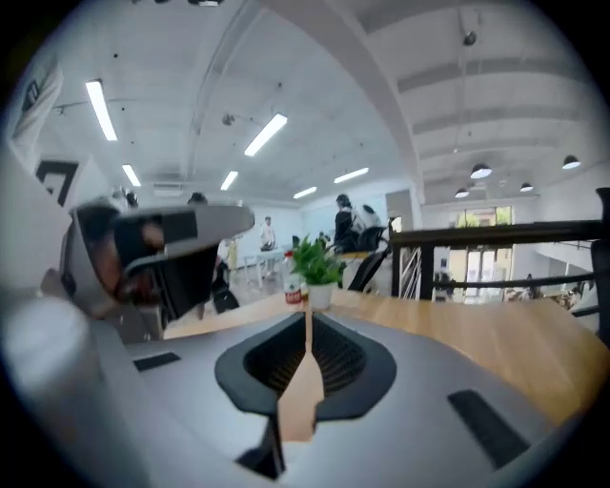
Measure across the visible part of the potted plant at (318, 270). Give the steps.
Actual size ≈ 23.7 cm
Opposite edges: (304, 239), (330, 296)
Size in the image = √((330 − 304)² + (296 − 239)²) = 63 px
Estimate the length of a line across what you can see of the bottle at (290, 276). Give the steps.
Actual size ≈ 19.3 cm
Opposite edges: (288, 252), (293, 303)
Size in the image = √((293 − 288)² + (303 − 252)²) = 51 px
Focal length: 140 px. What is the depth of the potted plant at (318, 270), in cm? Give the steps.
Distance = focal length × actual size ÷ size in the image = 140 × 23.7 ÷ 63 = 52.7 cm
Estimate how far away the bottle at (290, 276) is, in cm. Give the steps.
Distance = focal length × actual size ÷ size in the image = 140 × 19.3 ÷ 51 = 53.0 cm
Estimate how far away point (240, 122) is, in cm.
246.4
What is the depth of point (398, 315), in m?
0.411
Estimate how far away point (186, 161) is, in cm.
288.5
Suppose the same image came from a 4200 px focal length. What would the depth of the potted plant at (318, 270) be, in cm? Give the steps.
Distance = focal length × actual size ÷ size in the image = 4200 × 23.7 ÷ 63 = 1580.0 cm
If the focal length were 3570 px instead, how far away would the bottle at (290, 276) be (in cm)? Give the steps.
Distance = focal length × actual size ÷ size in the image = 3570 × 19.3 ÷ 51 = 1351.0 cm
